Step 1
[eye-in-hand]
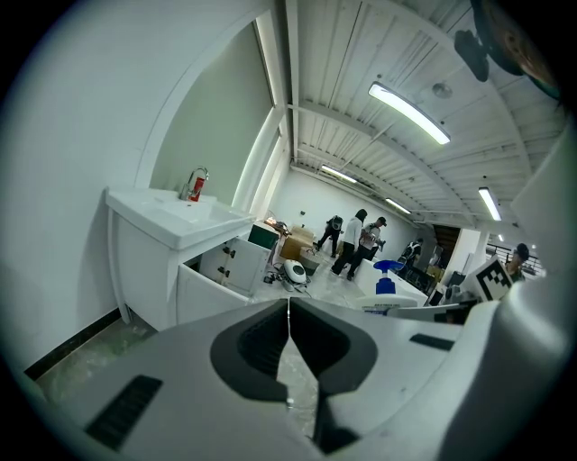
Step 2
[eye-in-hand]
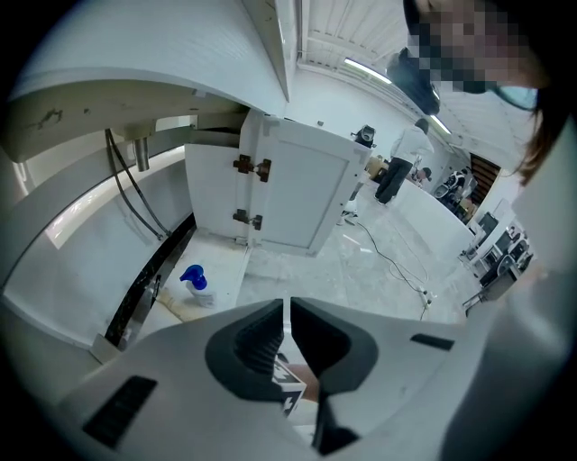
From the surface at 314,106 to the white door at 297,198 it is 4.40 metres.
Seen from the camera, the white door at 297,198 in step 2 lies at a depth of 0.39 metres.
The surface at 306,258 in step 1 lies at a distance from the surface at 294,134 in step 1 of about 2.83 metres.
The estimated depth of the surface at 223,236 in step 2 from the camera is 0.52 metres.
